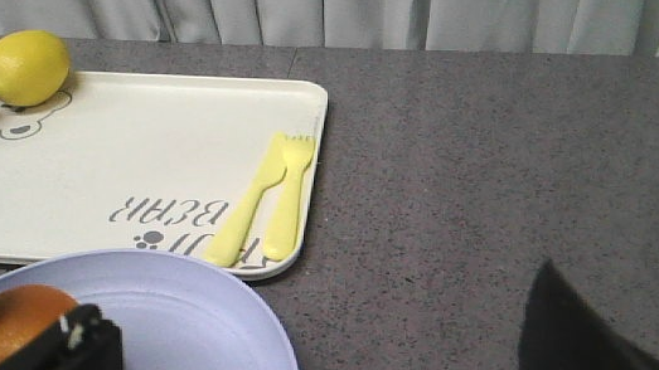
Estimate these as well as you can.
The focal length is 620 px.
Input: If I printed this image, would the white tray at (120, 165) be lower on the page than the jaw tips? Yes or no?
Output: No
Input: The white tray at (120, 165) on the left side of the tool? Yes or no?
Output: Yes
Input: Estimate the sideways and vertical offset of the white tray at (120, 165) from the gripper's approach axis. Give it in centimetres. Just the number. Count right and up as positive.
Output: [-15.6, -10.2]
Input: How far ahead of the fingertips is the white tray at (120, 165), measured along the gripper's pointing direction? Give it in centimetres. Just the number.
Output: 38.2
